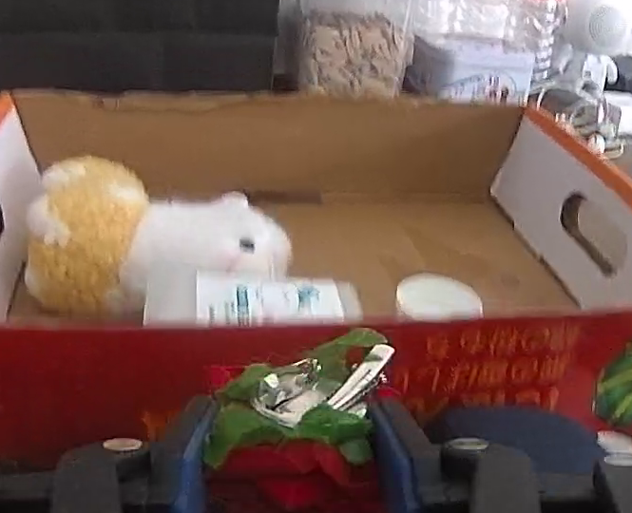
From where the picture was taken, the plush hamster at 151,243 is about 11.7in away.
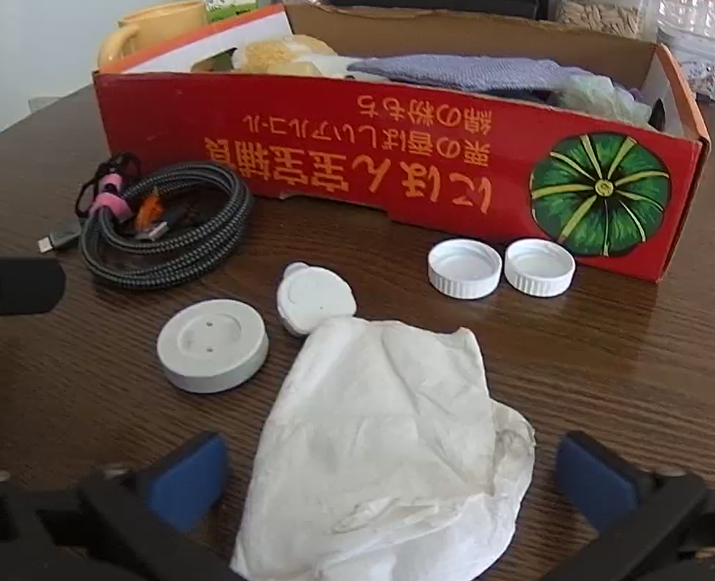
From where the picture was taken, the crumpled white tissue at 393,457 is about 5.1in away.
